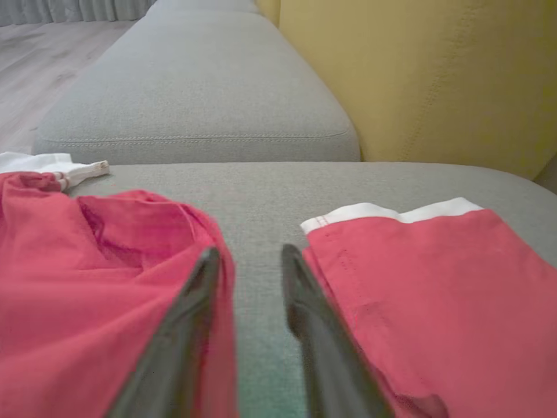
So how far away from us is the point at (419, 253) in this picture?
(A) 17.7 cm
(B) 38.4 cm
(C) 83.4 cm
(A) 17.7 cm
Tell me the distance between the camera and the point at (6, 232).
(A) 26.2 cm
(B) 17.3 cm
(C) 11.4 cm
(B) 17.3 cm
depth of the point at (389, 19)
(A) 48.4 cm
(B) 85.4 cm
(C) 150.9 cm
(A) 48.4 cm
How far is the point at (125, 198) from where the picture was taken?
(A) 17.9 cm
(B) 4.7 cm
(C) 9.1 cm
(A) 17.9 cm
How far away does the point at (405, 179) sit from the point where this was shot?
(A) 59.9 cm
(B) 107.0 cm
(C) 191.2 cm
(D) 33.5 cm
(D) 33.5 cm
Is the point at (50, 35) nearer the camera than the point at (81, 262), or is it the reverse?
(A) the point at (81, 262)
(B) the point at (50, 35)
(A) the point at (81, 262)
Find the real distance, not the image one, between the point at (81, 262) and the point at (125, 198).
(A) 6.8 cm
(B) 2.3 cm
(C) 4.7 cm
(D) 3.3 cm
(C) 4.7 cm
Straight-line distance, the point at (6, 232) to the point at (405, 179)?
(A) 36.7 cm
(B) 17.0 cm
(A) 36.7 cm
